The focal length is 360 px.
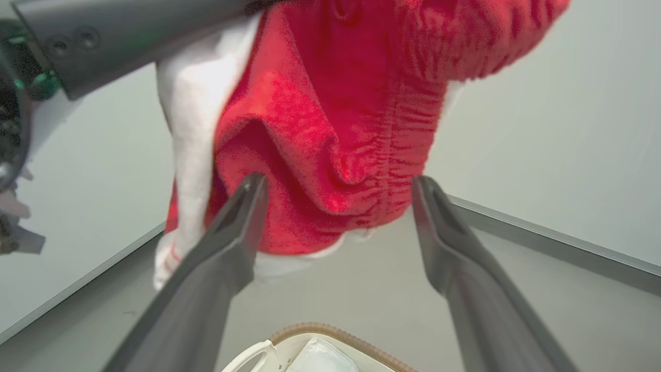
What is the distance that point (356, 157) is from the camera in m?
0.116

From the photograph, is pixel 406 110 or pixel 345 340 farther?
pixel 345 340

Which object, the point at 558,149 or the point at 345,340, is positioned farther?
the point at 558,149

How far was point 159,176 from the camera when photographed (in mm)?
667

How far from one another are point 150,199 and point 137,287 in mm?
166

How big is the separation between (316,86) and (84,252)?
25.42 inches

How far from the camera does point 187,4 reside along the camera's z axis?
0.089m

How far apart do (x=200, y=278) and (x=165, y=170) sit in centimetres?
66.0

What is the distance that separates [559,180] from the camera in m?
0.599

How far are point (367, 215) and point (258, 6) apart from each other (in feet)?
0.253

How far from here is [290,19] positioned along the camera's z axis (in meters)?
0.111

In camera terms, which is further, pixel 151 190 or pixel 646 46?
pixel 151 190

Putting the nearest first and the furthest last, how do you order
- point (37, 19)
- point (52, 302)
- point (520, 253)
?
point (37, 19) → point (52, 302) → point (520, 253)

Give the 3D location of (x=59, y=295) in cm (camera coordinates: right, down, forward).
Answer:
(-44.4, 18.0, 59.3)

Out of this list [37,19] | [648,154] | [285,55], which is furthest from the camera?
[648,154]

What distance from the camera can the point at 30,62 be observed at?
75 mm

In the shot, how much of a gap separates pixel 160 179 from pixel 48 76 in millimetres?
646

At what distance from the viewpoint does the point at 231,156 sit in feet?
0.366

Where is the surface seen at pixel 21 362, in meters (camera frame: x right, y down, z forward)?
(-0.491, 0.282, 0.573)

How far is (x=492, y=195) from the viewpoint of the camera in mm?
685

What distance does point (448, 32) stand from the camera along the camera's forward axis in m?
0.085

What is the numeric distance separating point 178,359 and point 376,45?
3.61 inches

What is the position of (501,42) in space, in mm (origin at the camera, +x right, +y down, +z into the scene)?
(41, -34, 84)
